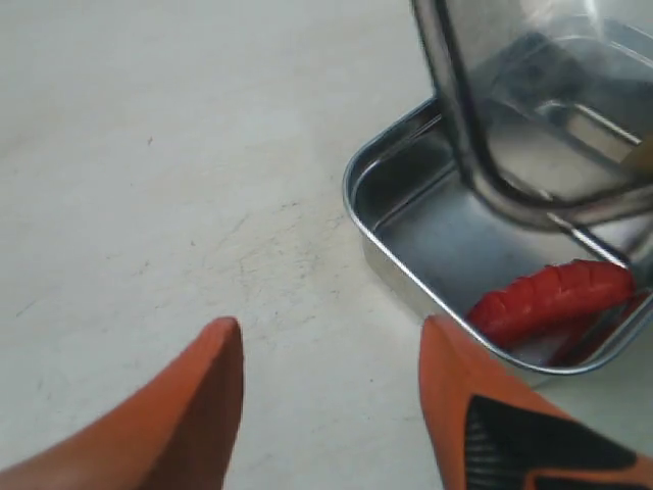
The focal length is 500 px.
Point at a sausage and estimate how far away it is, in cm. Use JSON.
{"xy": [551, 298], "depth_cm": 24.7}
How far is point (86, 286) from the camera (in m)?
0.305
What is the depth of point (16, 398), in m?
0.270
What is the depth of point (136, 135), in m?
0.373
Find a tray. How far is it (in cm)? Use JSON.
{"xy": [357, 184], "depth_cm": 26.9}
